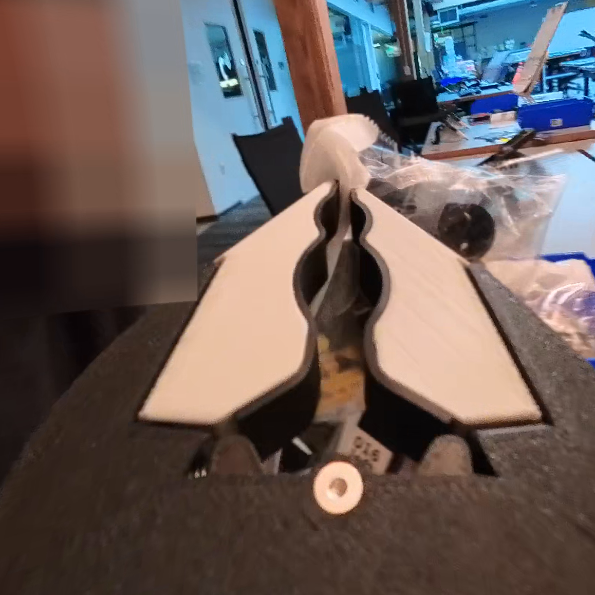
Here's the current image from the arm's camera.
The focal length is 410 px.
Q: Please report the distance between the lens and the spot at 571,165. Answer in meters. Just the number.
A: 1.202
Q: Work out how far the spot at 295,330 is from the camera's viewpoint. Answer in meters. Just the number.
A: 0.082
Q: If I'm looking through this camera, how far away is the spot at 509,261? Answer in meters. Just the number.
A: 0.167
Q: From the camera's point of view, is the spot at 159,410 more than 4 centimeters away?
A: yep
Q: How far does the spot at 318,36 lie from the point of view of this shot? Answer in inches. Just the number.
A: 60.7
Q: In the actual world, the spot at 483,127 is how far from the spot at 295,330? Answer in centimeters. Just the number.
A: 240.2
